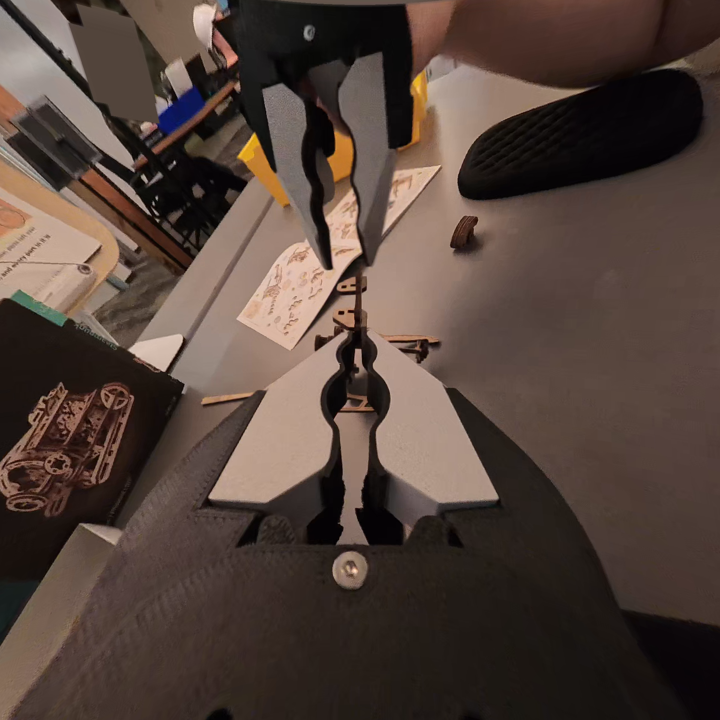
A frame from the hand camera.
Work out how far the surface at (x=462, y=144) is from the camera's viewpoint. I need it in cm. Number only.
39.2
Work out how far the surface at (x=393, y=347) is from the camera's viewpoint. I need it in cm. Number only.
11.7
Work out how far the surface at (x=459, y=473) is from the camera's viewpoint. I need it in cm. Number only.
7.0
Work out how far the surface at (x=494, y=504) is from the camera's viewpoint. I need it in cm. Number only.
6.4
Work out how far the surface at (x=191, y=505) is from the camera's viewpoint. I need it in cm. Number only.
6.4
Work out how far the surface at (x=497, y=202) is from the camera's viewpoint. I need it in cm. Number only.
30.0
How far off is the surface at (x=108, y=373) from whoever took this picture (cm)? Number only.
30.1
